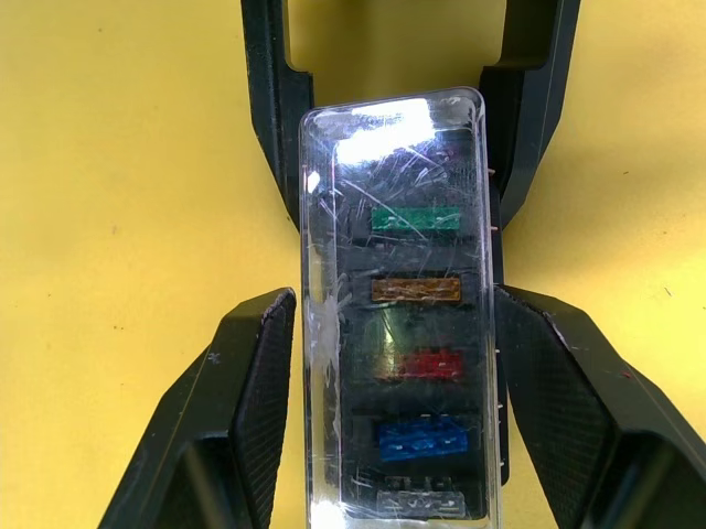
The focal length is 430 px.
depth reading for the spot at pixel (x=490, y=348): 9.0 centimetres
the spot at pixel (x=141, y=291) depth estimate: 13.9 centimetres
the spot at pixel (x=97, y=36) observed depth: 14.4 centimetres
the spot at pixel (x=549, y=451) distance from viewpoint: 7.1 centimetres
the spot at pixel (x=324, y=251)/the spot at pixel (x=551, y=223) closer to camera: the spot at pixel (x=324, y=251)
